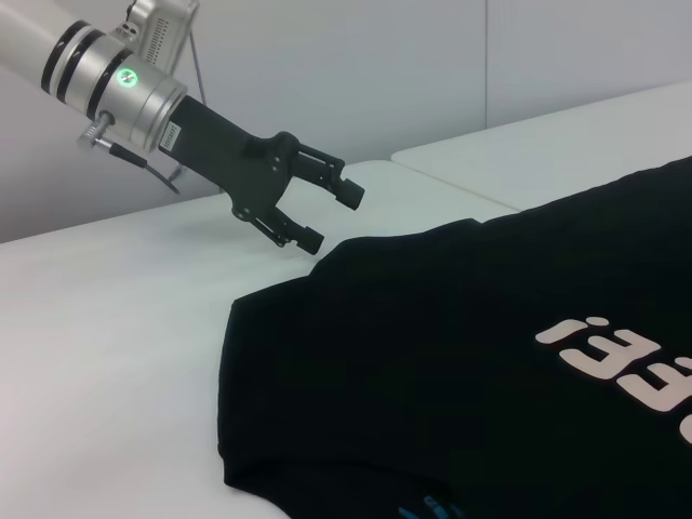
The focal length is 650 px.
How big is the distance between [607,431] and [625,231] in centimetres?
26.1

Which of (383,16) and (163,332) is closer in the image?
(163,332)

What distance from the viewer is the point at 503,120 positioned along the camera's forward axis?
3.100 feet

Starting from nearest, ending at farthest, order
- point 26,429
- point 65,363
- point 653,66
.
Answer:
point 26,429 < point 65,363 < point 653,66

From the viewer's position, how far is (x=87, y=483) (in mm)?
333

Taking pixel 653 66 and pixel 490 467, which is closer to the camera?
pixel 490 467

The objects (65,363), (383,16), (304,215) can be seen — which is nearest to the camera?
(65,363)

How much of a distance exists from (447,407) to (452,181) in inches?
15.72

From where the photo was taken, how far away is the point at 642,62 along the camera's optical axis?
1.000 m

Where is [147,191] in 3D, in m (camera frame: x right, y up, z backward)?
(-0.243, 0.082, -0.779)

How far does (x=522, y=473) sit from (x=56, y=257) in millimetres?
479

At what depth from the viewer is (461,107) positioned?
0.911m

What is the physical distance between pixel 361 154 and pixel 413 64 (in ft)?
0.438

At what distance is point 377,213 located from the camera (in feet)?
2.121

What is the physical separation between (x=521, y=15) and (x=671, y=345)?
2.079 ft

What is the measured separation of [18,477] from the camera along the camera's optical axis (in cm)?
34.1

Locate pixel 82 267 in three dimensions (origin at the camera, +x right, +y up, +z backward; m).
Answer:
(-0.240, -0.006, -0.587)

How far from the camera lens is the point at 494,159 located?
0.773 m

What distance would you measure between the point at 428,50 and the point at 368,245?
0.412 m

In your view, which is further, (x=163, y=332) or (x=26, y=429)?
(x=163, y=332)

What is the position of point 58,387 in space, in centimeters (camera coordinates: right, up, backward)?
(-18.4, -7.9, -41.5)

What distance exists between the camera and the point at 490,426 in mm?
340

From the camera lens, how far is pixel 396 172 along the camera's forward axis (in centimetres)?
76.6
